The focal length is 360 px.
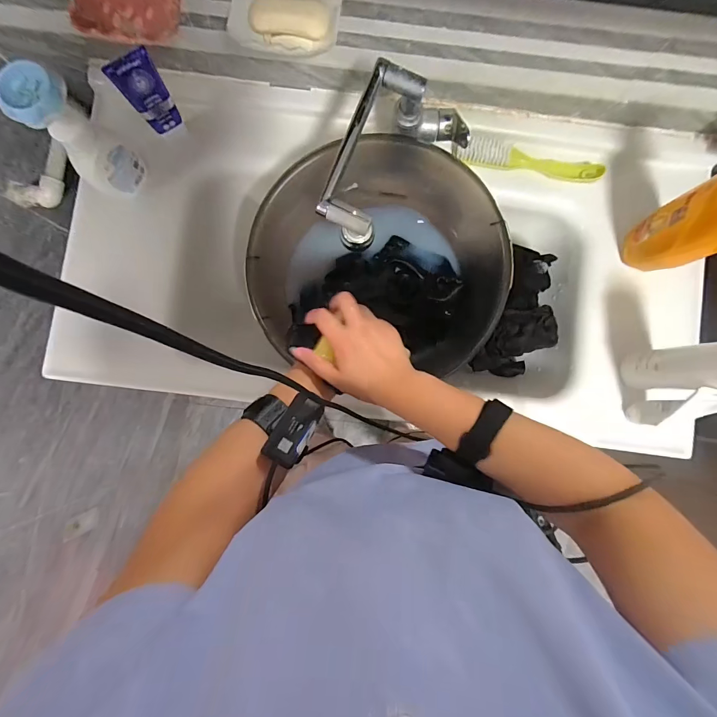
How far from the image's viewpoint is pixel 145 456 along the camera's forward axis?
1.162 m

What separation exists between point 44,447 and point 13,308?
31.1cm

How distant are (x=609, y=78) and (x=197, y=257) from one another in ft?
2.201

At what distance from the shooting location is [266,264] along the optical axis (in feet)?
1.844

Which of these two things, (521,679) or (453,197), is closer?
(521,679)

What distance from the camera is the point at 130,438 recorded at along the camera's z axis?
3.551ft

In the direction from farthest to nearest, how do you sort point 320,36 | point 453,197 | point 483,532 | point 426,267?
1. point 426,267
2. point 453,197
3. point 320,36
4. point 483,532

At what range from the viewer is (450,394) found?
0.359 meters

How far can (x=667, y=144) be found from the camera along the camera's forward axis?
1.848 feet

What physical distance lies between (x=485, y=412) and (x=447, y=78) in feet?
1.571

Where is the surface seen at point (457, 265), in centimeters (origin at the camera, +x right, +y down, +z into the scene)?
(17.2, -16.2, 63.1)

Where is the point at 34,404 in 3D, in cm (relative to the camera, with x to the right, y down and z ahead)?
(-67.0, 9.4, 74.9)

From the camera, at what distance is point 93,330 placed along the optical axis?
22.78 inches

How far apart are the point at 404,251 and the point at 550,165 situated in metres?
0.269

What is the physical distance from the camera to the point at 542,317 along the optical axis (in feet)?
1.989

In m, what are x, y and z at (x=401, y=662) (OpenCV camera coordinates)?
(0.022, 0.153, 0.182)

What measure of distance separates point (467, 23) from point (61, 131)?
0.526 m

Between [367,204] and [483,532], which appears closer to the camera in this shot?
[483,532]

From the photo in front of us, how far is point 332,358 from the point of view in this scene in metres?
0.392

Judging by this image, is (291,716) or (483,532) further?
(483,532)

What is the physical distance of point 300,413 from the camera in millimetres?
341

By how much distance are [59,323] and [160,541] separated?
46.5 cm

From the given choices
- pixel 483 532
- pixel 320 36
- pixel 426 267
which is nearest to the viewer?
pixel 483 532
